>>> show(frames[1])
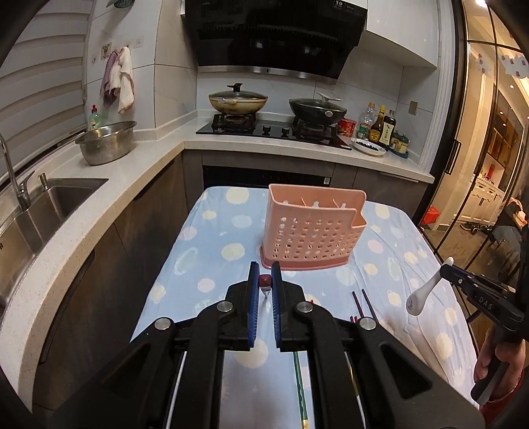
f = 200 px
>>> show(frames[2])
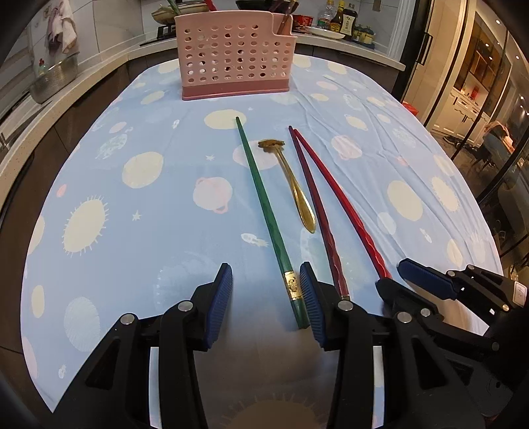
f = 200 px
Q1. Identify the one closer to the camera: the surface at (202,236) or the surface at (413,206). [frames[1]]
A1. The surface at (202,236)

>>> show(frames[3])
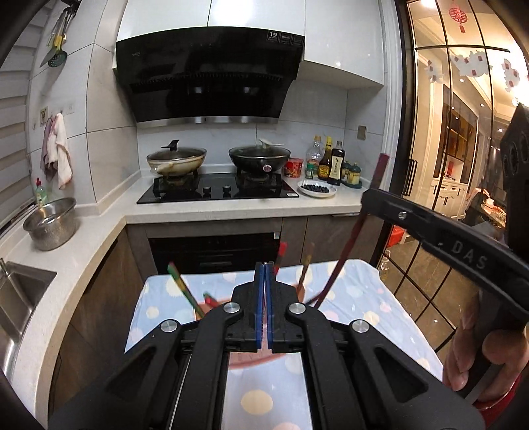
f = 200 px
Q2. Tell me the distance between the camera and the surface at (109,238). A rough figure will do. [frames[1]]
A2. 39 centimeters

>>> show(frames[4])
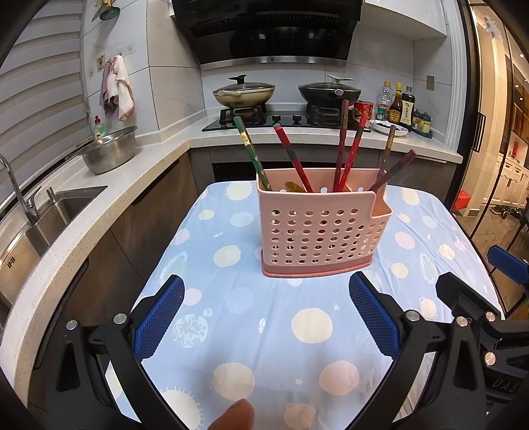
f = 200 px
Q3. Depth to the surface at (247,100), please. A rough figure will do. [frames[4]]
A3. 84 centimeters

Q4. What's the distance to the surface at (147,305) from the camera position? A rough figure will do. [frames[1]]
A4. 27 centimeters

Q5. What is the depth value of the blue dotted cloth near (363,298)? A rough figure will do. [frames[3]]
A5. 48 centimeters

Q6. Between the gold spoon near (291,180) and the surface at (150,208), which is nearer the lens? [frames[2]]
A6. The surface at (150,208)

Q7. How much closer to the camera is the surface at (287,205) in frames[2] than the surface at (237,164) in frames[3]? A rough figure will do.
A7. 82 centimeters

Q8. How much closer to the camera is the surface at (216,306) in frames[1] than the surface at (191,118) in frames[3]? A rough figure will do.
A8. 98 centimeters

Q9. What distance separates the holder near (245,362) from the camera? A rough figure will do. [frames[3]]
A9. 30 centimeters

